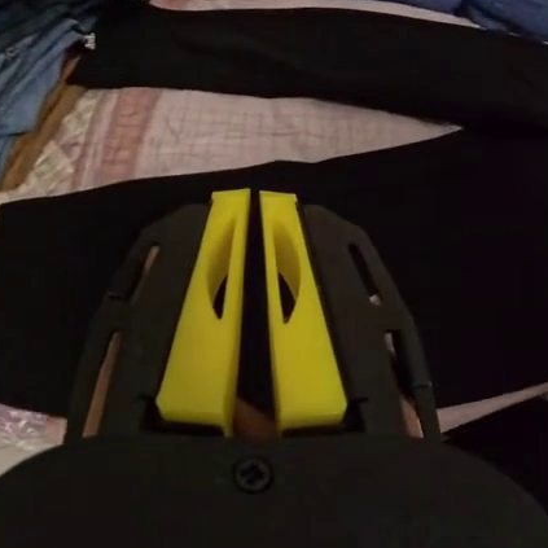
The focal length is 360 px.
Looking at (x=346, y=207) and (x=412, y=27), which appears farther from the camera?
(x=412, y=27)

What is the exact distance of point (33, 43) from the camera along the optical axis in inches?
34.21

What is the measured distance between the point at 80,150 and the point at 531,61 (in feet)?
6.360

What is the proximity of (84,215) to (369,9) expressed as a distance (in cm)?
152.8

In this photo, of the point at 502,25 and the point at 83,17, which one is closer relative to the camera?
the point at 83,17

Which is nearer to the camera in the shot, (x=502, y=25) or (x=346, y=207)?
(x=346, y=207)

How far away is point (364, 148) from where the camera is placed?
991 millimetres

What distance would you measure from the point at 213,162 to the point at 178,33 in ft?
2.442

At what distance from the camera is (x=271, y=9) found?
4.309ft

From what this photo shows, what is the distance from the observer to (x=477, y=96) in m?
1.085

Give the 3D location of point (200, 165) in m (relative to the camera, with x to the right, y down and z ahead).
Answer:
(-0.197, -0.285, 0.925)

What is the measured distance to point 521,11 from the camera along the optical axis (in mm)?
1372

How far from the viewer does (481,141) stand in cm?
98.8

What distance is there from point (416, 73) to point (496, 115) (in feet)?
1.079

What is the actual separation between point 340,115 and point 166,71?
63.1cm

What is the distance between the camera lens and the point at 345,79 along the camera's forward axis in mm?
1089

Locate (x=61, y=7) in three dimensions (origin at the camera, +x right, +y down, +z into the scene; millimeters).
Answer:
(-741, -878, 890)

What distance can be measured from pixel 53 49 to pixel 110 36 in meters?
0.281

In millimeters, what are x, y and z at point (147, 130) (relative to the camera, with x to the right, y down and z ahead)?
(-378, -414, 977)

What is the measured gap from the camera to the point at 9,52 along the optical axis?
2.600 feet

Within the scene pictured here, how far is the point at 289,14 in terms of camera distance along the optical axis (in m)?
1.283
